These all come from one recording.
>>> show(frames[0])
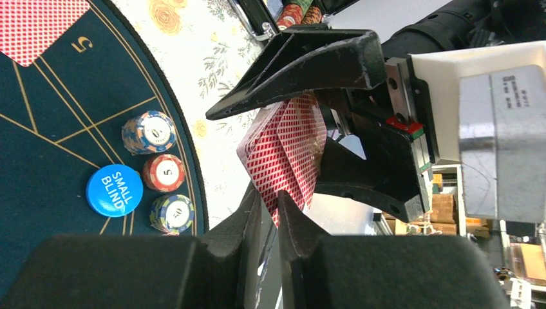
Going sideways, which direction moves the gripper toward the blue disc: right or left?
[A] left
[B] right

[A]

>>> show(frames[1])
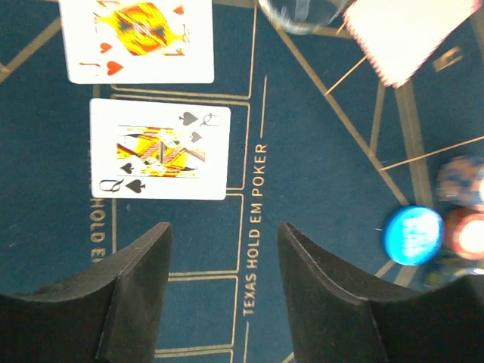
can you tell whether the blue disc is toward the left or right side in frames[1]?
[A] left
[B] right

[B]

